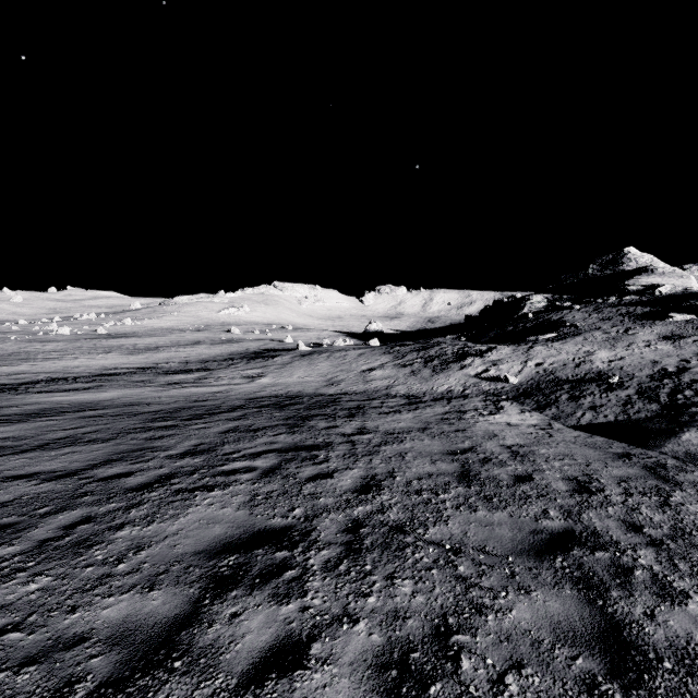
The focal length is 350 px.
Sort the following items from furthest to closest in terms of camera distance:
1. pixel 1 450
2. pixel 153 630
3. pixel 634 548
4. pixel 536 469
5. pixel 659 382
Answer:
pixel 659 382 > pixel 1 450 > pixel 536 469 > pixel 634 548 > pixel 153 630

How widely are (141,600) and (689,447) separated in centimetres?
1304

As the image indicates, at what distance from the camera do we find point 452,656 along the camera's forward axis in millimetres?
3021

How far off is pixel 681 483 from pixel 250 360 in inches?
1188

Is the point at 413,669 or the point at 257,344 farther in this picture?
the point at 257,344

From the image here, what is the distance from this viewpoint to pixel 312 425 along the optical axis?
1138 centimetres

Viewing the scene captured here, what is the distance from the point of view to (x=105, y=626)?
334cm

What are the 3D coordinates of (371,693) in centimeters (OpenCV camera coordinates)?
(17, 266, 270)

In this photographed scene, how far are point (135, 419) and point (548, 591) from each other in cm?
1319

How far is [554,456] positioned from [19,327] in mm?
95667

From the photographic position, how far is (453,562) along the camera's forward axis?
4.34m

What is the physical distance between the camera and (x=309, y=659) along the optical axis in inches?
118

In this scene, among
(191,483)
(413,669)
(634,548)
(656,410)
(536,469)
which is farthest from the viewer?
(656,410)

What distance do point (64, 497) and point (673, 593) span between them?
880cm

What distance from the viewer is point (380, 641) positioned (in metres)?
3.17

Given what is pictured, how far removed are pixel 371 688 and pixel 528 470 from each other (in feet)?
20.0

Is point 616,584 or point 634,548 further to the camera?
point 634,548

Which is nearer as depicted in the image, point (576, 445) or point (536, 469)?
point (536, 469)

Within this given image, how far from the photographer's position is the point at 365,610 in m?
3.55

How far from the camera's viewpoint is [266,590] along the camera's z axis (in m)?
3.85

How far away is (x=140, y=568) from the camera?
4191 millimetres

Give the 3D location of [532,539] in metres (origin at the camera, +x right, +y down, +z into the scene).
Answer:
(2.56, 2.65, 4.86)

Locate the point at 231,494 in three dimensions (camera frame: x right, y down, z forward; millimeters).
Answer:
(-2093, 2599, 6230)
